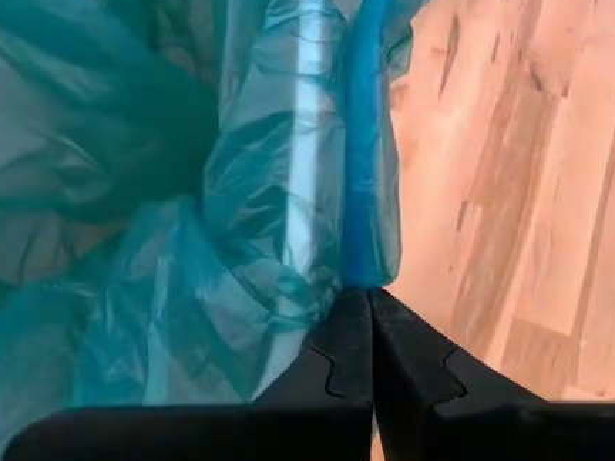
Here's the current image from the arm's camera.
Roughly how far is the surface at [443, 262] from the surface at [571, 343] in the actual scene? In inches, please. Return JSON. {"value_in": 4.4}
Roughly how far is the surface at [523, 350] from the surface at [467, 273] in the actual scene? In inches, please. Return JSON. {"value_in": 2.8}
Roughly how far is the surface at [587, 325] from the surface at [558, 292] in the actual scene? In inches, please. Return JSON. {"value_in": 1.2}
